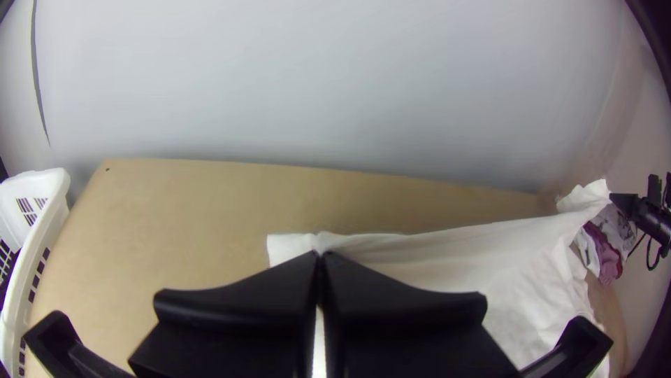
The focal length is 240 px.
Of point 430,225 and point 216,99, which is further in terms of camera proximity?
point 216,99

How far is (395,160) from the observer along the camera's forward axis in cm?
45.2

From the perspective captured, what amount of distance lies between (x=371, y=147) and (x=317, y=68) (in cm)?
17.4

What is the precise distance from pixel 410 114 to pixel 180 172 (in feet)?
1.23

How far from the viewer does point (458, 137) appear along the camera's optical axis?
0.42 metres

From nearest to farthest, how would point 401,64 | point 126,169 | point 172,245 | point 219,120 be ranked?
point 172,245 → point 126,169 → point 401,64 → point 219,120

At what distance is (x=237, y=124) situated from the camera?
37.5 centimetres

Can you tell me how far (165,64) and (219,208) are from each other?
0.26 meters

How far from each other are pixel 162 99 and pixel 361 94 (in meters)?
0.34

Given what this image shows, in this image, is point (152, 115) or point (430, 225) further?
point (152, 115)

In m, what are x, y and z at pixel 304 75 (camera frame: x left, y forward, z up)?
(0.021, 0.334, 0.177)

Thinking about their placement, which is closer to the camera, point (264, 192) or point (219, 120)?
point (264, 192)

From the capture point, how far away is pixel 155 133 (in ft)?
1.19

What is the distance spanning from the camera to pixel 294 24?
27.9 cm

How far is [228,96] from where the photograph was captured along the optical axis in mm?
342

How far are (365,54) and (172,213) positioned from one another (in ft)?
1.10

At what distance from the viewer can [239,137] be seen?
39.2cm

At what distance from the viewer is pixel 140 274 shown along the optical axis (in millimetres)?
163

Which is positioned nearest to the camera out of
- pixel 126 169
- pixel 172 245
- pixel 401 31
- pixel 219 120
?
pixel 172 245

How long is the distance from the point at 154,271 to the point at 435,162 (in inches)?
20.01

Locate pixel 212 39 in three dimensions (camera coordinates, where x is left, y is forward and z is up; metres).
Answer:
(0.155, 0.277, 0.226)

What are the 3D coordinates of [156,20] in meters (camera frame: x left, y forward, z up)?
(0.248, 0.232, 0.264)

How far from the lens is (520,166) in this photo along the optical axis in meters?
0.49
